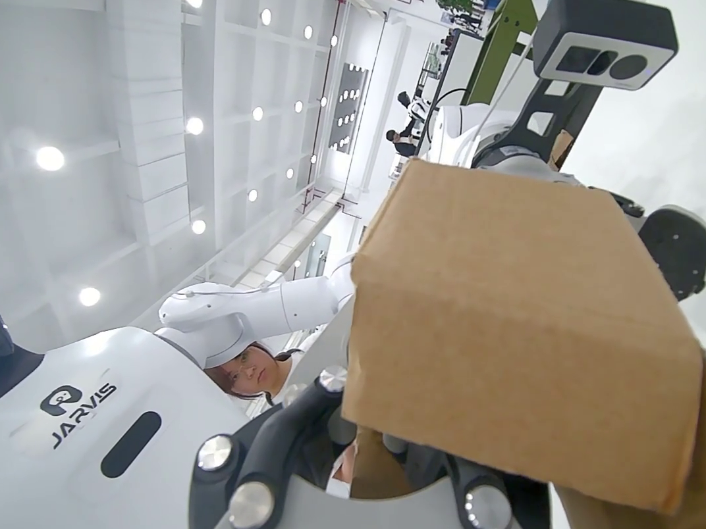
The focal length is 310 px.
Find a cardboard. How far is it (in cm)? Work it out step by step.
Position in the image: (520, 333)
Edge pixels: (356, 295), (702, 365)
Apparent size = √((702 - 356)² + (365 - 295)²) = 353 px
Actual size ≈ 6.3 cm
Distance from the camera = focal length · actual size / apparent size = 310 · 6.3 / 353 = 5.5 cm
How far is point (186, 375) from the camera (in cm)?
38.5
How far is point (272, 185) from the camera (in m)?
6.020
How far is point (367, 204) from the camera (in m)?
6.680
